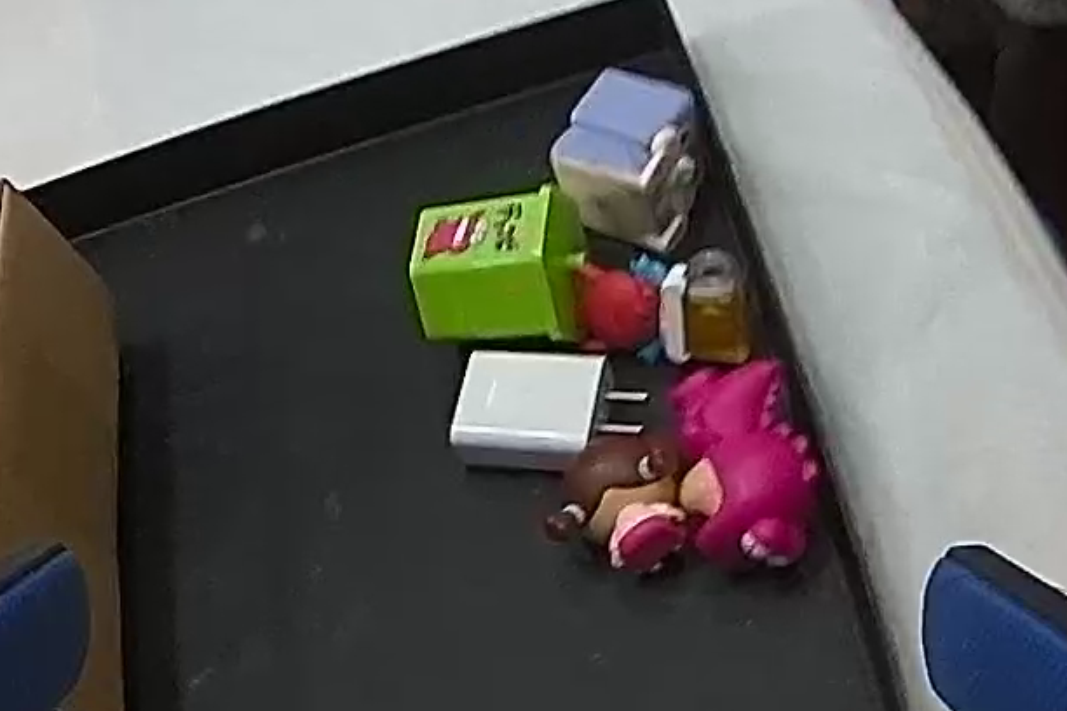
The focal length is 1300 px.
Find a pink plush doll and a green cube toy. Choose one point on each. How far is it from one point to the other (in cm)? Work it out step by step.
Pink plush doll: at (712, 495), depth ≈ 35.4 cm
Green cube toy: at (494, 264), depth ≈ 40.6 cm
Difference across the image ≈ 8.8 cm
Depth difference = 40.6 - 35.4 = 5.2 cm
Straight-line distance = √(difference across the image² + depth difference²) = √(8.8² + 5.2²) = 10.2 cm
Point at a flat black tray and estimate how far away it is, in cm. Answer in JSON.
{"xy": [433, 661], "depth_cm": 37.4}
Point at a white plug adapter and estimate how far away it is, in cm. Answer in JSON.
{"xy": [529, 412], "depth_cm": 39.8}
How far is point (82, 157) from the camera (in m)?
0.59
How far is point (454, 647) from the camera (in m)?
0.38
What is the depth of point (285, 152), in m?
0.53
